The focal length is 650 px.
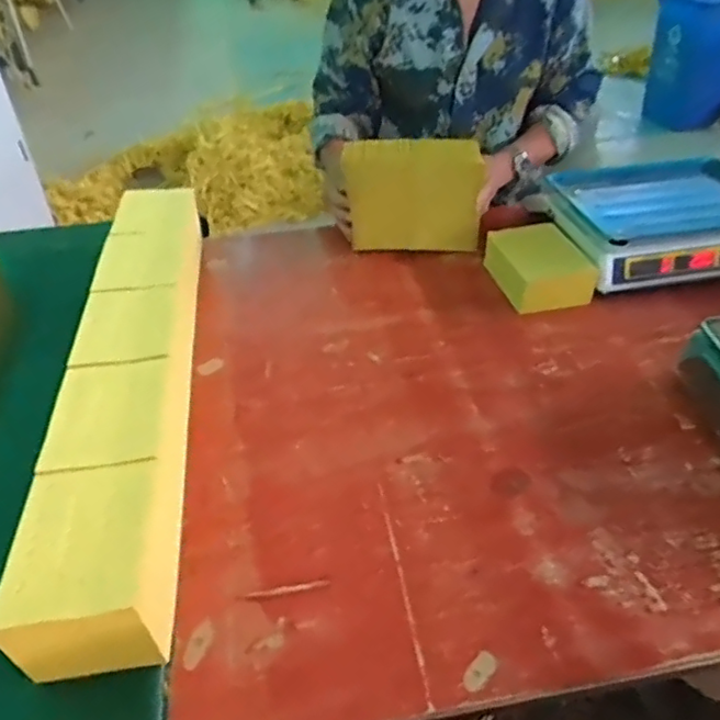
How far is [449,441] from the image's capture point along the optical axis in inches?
31.55

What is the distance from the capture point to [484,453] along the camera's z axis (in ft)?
2.584

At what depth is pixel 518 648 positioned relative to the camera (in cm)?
59.7

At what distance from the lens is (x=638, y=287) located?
1.026 metres

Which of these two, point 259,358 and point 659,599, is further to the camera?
point 259,358

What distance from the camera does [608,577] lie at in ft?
2.147

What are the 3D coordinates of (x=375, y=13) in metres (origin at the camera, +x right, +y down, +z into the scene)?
(0.029, -0.626, 1.174)

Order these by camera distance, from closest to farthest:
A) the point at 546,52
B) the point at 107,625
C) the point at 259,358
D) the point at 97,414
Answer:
the point at 107,625, the point at 97,414, the point at 259,358, the point at 546,52

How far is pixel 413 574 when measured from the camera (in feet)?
2.161

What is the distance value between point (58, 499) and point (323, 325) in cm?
50.4

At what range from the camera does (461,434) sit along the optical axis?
813 mm

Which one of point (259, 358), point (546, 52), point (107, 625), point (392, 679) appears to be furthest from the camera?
point (546, 52)

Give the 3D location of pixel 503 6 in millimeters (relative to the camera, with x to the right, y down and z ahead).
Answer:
(250, -619, 1136)

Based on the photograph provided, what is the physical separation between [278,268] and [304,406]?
14.96 inches

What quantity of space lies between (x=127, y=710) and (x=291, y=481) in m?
0.280

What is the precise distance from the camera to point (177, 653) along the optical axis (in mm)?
608

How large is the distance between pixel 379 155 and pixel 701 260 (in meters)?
0.557

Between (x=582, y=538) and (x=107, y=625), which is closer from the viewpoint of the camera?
(x=107, y=625)

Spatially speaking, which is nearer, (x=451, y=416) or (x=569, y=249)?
(x=451, y=416)

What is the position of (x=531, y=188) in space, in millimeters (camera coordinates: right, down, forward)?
(343, -343, 1297)

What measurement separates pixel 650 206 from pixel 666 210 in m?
0.027

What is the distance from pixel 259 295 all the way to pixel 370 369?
280 mm

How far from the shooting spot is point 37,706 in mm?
578
